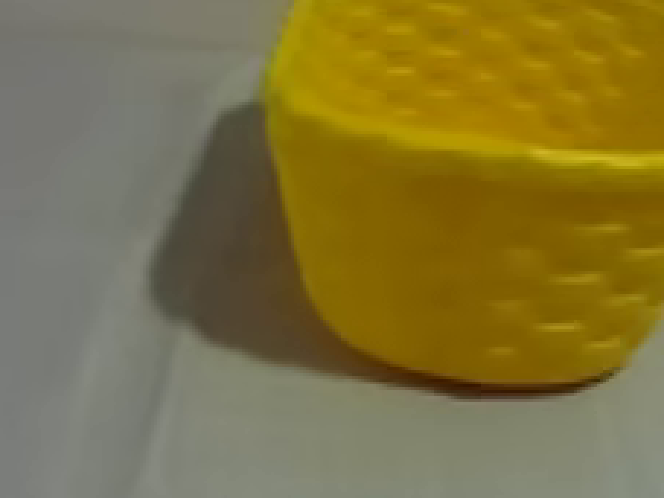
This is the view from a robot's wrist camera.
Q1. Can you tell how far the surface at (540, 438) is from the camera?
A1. It's about 42.2 cm away.

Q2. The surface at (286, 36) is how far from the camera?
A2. It's 44.2 cm away.

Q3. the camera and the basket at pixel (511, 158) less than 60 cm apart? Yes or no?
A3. yes

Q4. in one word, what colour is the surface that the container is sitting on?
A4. grey

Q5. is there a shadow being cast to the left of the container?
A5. yes, there is

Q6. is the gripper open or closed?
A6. can't tell, it's not in view

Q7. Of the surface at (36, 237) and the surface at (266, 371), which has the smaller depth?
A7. The closer one is the surface at (266, 371).

